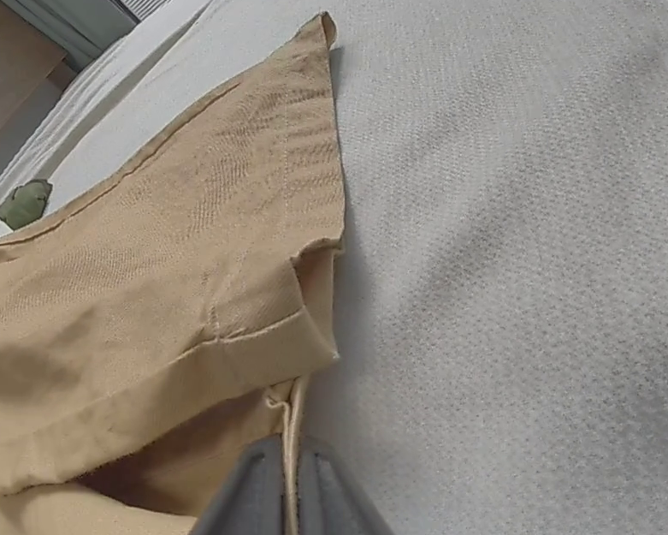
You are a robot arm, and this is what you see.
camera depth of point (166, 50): 0.52 m.
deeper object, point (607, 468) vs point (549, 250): Point (549, 250).
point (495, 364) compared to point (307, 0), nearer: Point (495, 364).
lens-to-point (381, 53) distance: 0.20 m.
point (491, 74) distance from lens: 0.14 m.
